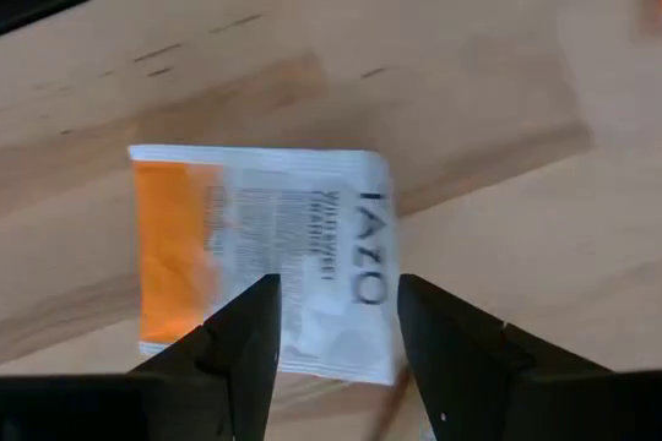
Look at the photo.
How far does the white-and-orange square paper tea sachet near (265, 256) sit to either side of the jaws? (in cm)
Left by 2.4 centimeters

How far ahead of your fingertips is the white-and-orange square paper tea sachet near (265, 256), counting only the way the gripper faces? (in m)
Approximately 0.016 meters

